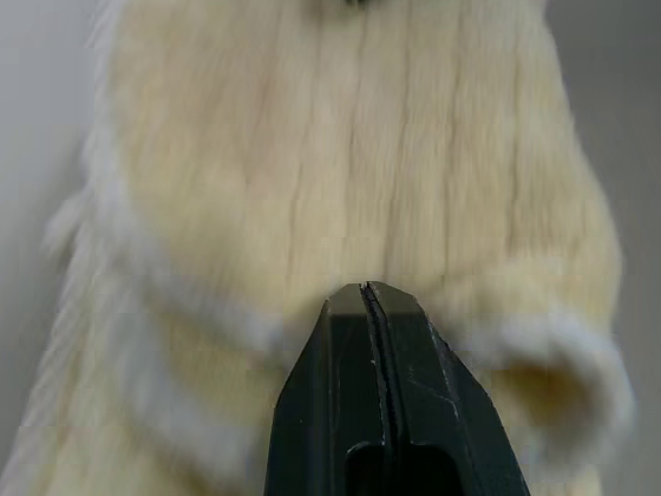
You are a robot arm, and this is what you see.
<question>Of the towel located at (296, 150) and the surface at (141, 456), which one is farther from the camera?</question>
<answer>towel located at (296, 150)</answer>
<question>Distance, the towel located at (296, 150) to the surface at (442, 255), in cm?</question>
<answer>4.2</answer>
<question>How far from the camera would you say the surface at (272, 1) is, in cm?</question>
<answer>12.9</answer>
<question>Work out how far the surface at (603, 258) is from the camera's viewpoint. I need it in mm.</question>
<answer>96</answer>
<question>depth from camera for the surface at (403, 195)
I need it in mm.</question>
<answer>104</answer>
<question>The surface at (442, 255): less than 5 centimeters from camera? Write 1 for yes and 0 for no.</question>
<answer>0</answer>
